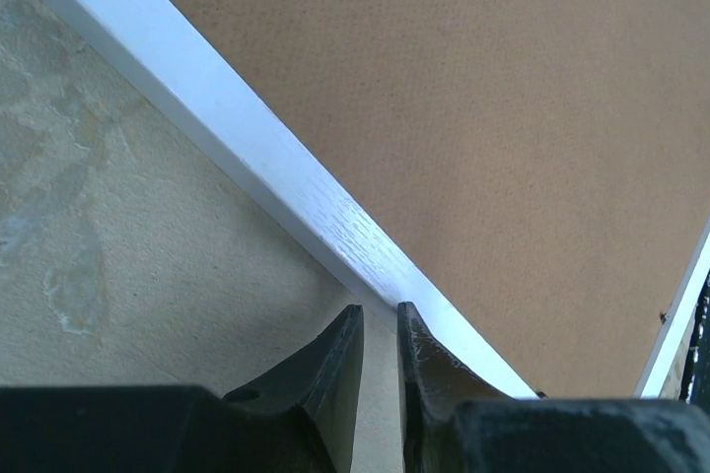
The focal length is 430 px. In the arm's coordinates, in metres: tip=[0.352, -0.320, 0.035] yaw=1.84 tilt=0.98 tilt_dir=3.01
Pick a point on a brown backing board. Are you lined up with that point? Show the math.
Brown backing board: pixel (526, 125)
Spot straight below the gripper: (357, 306)
Offset right in the picture ≈ 0.086 m
Offset up in the picture ≈ 0.083 m
Picture right, in the arm's axes = (cos(yaw), sin(yaw)) = (cos(1.84), sin(1.84)) = (-0.266, 0.964)
Picture up, in the arm's axes = (-sin(yaw), cos(yaw)) = (-0.964, -0.266)
Move = offset right · picture right + offset up · picture up = 0.086 · (-0.266, 0.964) + 0.083 · (-0.964, -0.266) = (-0.103, 0.061) m
New position = tip + move = (0.352, -0.320) + (-0.103, 0.061) = (0.249, -0.259) m
Length of the move = √((-0.103)² + 0.061²) = 0.120 m
Lined up (within 0.02 m)? 0.120 ≥ 0.02, so no
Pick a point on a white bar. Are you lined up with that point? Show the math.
White bar: pixel (665, 350)
Spot straight below the gripper: (357, 306)
Offset right in the picture ≈ 0.210 m
Offset up in the picture ≈ -0.039 m
Picture right, in the arm's axes = (cos(yaw), sin(yaw)) = (cos(1.84), sin(1.84)) = (-0.266, 0.964)
Picture up, in the arm's axes = (-sin(yaw), cos(yaw)) = (-0.964, -0.266)
Move = offset right · picture right + offset up · picture up = 0.210 · (-0.266, 0.964) + (-0.039) · (-0.964, -0.266) = (-0.018, 0.213) m
New position = tip + move = (0.352, -0.320) + (-0.018, 0.213) = (0.334, -0.107) m
Length of the move = √((-0.018)² + 0.213²) = 0.214 m
Lined up (within 0.02 m)? 0.214 ≥ 0.02, so no
